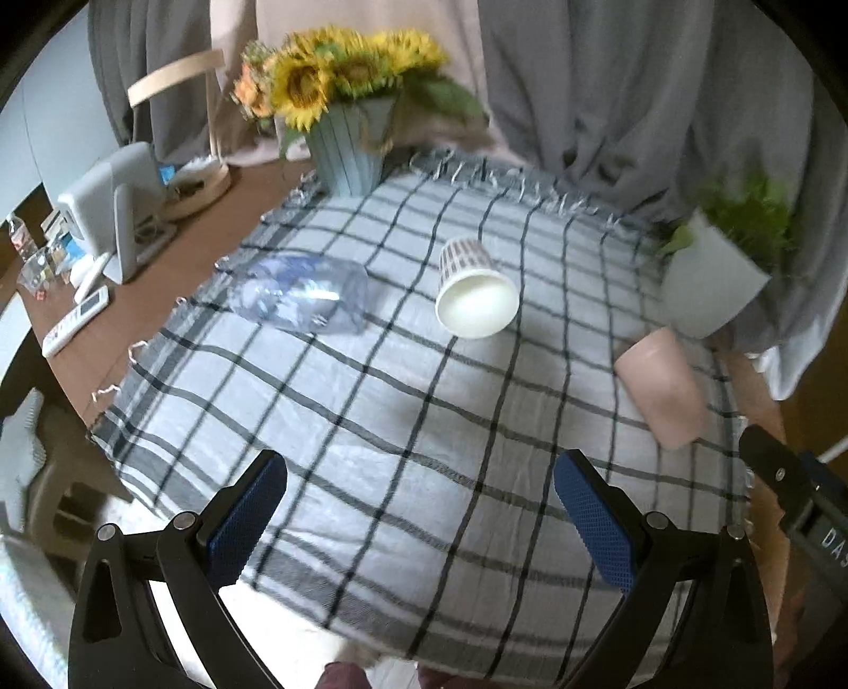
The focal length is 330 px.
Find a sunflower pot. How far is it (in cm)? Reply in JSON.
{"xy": [339, 137], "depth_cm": 34.8}
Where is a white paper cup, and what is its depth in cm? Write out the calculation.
Location: (478, 300)
Opposite edges: (436, 316), (495, 269)
Apparent size = sqrt((495 - 436)^2 + (316 - 269)^2) = 75 px
True size: about 6.5 cm
Distance = focal length * true size / apparent size = 330 * 6.5 / 75 = 28.6 cm
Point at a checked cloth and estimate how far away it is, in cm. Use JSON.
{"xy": [422, 534], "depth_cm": 20.5}
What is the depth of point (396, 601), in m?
0.175
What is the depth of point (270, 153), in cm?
54.0
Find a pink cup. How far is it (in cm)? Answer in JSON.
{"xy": [655, 371], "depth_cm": 23.6}
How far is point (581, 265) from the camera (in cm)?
38.8
